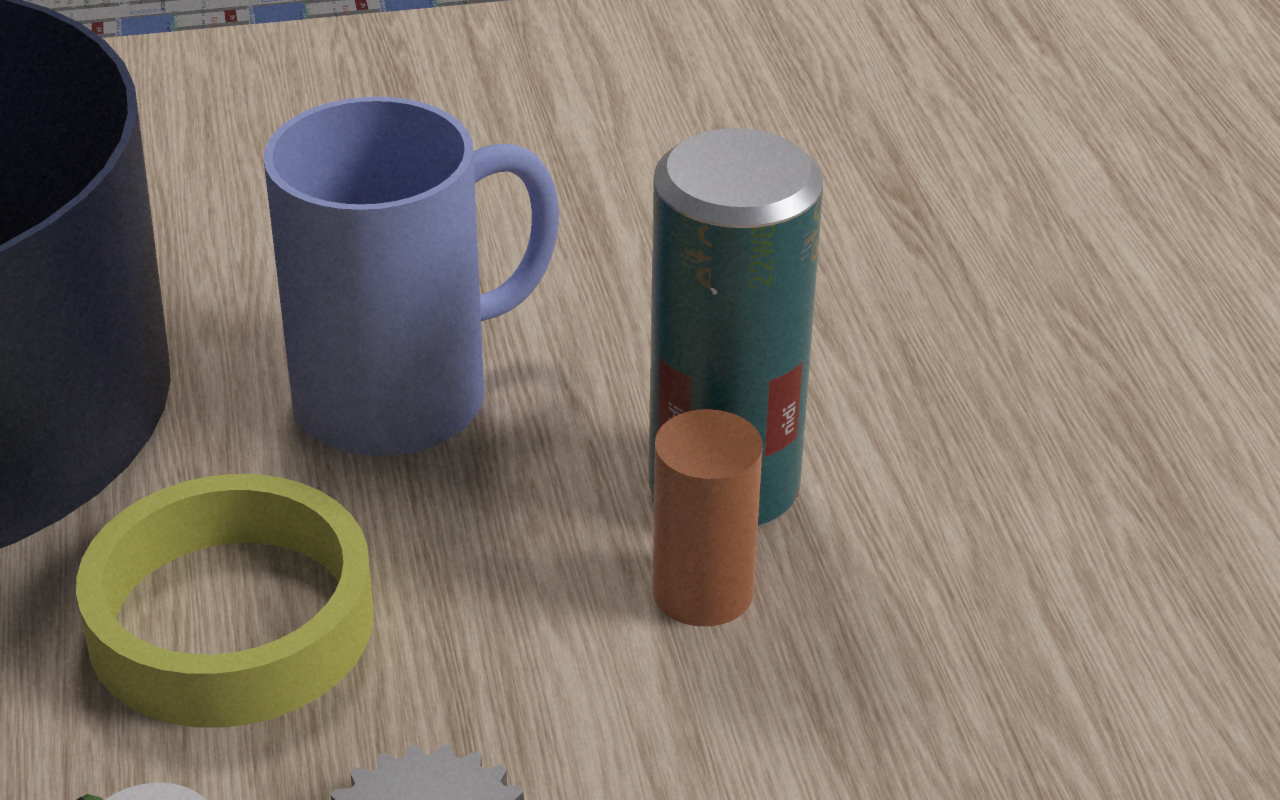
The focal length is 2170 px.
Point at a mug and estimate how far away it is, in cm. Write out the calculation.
Position in the image: (390, 268)
Opposite edges: (401, 98), (441, 442)
Apparent span = sqrt((441 - 401)^2 + (442 - 98)^2) = 346 px
Physical span ≈ 12.2 cm
Distance from the camera = focal length * physical span / apparent span = 2170 * 12.2 / 346 = 76.5 cm
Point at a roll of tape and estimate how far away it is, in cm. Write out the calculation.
Position in the image: (234, 675)
Opposite edges: (84, 631), (369, 570)
Apparent span = sqrt((369 - 84)^2 + (631 - 570)^2) = 291 px
Physical span ≈ 9.0 cm
Distance from the camera = focal length * physical span / apparent span = 2170 * 9.0 / 291 = 67.1 cm
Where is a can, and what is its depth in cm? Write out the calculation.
Position in the image: (736, 293)
Opposite edges: (651, 320), (811, 332)
Apparent span = sqrt((811 - 651)^2 + (332 - 320)^2) = 160 px
Physical span ≈ 5.2 cm
Distance from the camera = focal length * physical span / apparent span = 2170 * 5.2 / 160 = 70.5 cm
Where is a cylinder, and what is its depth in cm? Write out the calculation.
Position in the image: (705, 516)
Opposite edges: (703, 626), (710, 410)
Apparent span = sqrt((710 - 703)^2 + (626 - 410)^2) = 216 px
Physical span ≈ 7.2 cm
Distance from the camera = focal length * physical span / apparent span = 2170 * 7.2 / 216 = 72.3 cm
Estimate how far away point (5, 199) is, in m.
0.849
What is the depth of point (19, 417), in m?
0.707
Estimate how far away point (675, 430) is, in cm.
68.4
